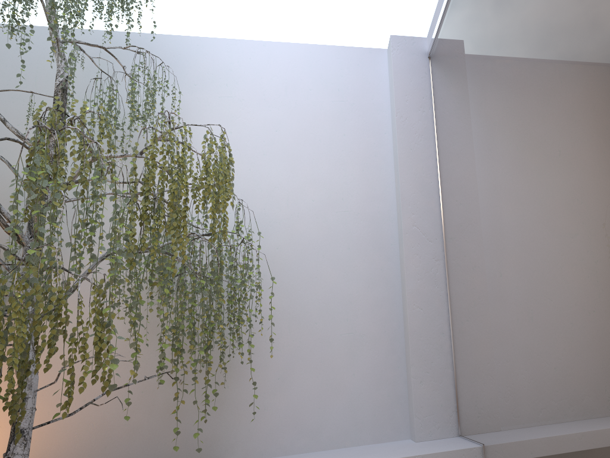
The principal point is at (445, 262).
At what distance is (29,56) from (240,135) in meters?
1.43

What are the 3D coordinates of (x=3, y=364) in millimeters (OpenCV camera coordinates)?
(-2575, 594, 2929)

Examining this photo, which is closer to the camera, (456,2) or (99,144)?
(99,144)

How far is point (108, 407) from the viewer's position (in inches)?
118

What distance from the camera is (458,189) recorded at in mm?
3164

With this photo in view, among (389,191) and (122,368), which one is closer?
(122,368)

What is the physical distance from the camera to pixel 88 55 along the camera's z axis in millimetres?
3075

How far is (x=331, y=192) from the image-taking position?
363 cm

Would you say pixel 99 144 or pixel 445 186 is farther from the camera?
pixel 445 186

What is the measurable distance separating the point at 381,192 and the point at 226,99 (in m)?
1.29

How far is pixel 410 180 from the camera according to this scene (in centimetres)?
359

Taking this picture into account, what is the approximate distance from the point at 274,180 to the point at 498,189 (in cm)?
184

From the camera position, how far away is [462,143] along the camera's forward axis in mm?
3052

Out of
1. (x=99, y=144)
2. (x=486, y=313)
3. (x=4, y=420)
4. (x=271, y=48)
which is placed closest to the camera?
(x=99, y=144)

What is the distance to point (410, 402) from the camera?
3.34 metres

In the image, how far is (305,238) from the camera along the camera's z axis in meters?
3.51

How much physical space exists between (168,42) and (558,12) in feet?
10.0

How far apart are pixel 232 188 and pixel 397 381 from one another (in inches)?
68.2

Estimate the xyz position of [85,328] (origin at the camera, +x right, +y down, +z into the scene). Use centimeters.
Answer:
(-133, 24, 186)

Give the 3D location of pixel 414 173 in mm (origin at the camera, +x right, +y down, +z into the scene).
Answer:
(-237, -646, 3611)

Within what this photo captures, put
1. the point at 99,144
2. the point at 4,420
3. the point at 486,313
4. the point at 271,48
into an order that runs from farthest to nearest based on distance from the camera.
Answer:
the point at 271,48
the point at 4,420
the point at 486,313
the point at 99,144

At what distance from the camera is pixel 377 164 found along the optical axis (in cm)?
376

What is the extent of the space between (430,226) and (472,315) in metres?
0.87
